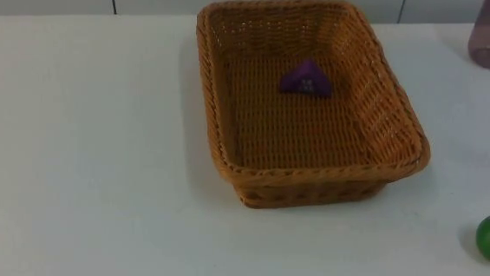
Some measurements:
> Please state how far the basket seen at x=288, y=148 has to travel left/right, up/down and forward/back, in directions relative to the camera, to get to the purple block seen at x=305, y=79. Use cm.
2.6 cm right / 8.5 cm up / 4.4 cm forward
> If the gripper fingers can only open to 10 cm, is the purple block seen at x=305, y=79 too wide to fit between them?
no
